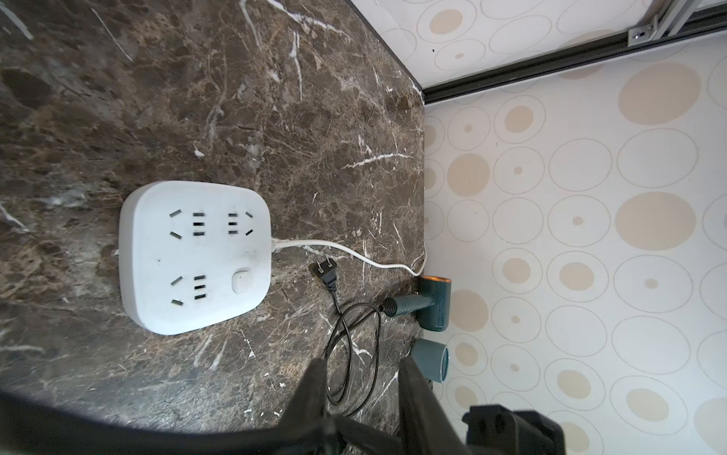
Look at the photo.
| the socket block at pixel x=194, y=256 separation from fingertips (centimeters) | 14.5 |
